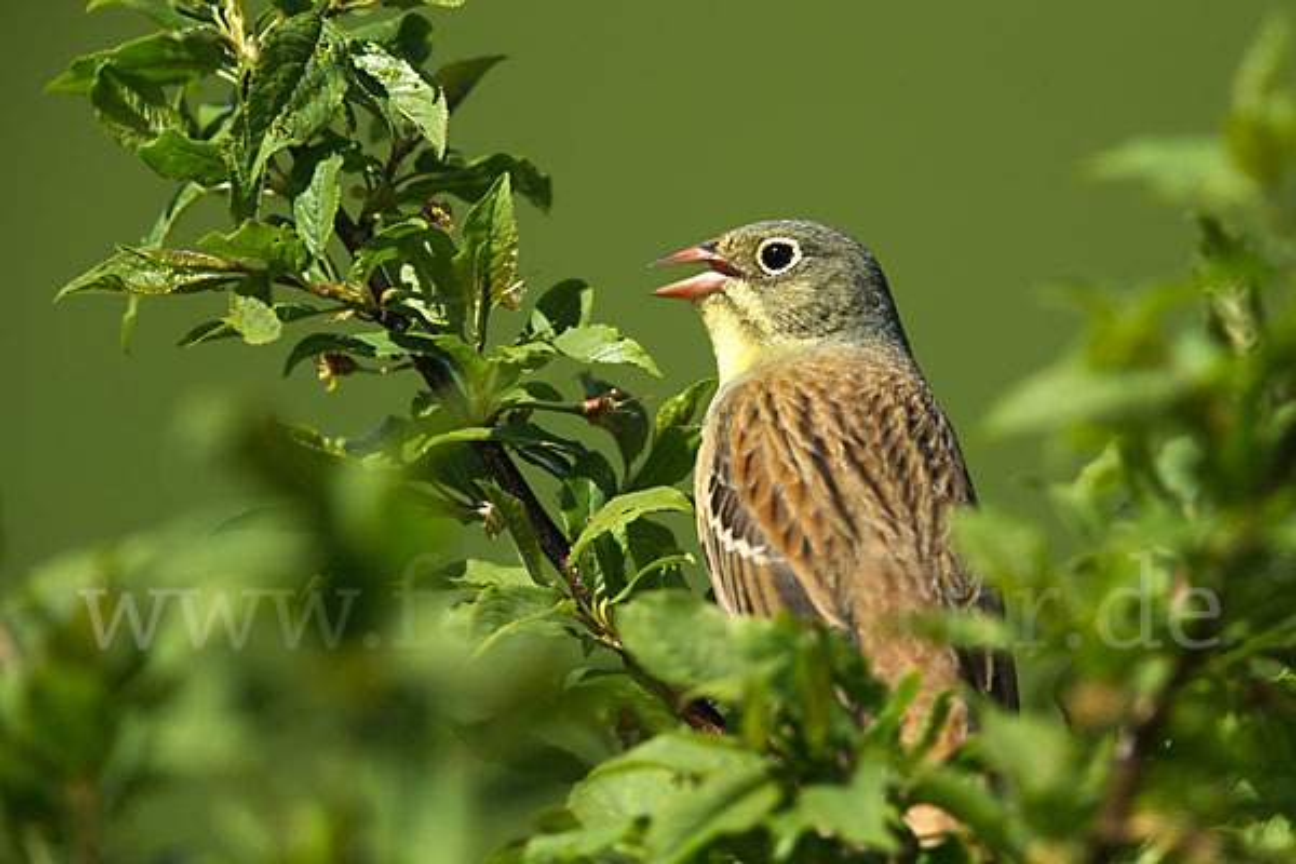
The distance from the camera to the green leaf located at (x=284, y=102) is 29.5 cm.
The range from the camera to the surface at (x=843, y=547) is 34.8 cm.
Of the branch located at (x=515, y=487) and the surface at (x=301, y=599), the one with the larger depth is the branch located at (x=515, y=487).
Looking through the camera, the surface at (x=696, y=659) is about 21.4 cm away.
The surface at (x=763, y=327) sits 43.5 cm from the camera.
